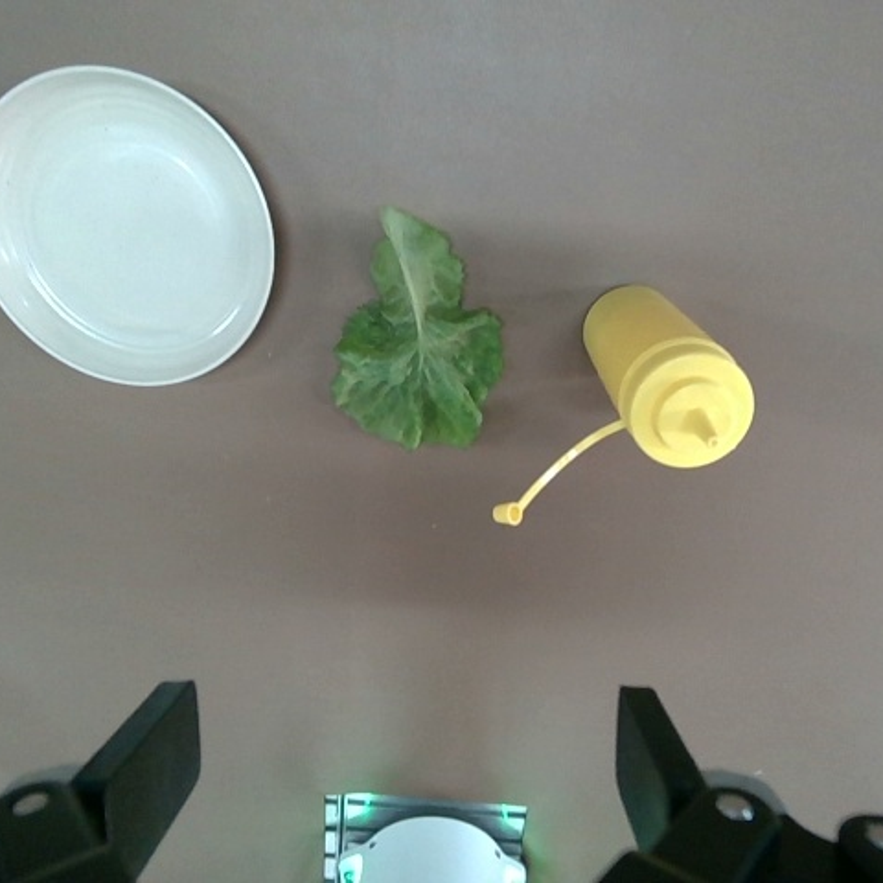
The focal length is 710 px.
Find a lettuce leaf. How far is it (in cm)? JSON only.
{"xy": [418, 357], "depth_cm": 49.3}
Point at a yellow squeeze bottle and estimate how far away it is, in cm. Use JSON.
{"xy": [681, 394], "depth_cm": 34.0}
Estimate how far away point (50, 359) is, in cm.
51.4
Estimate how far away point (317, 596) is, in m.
0.594
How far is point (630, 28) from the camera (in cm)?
42.5
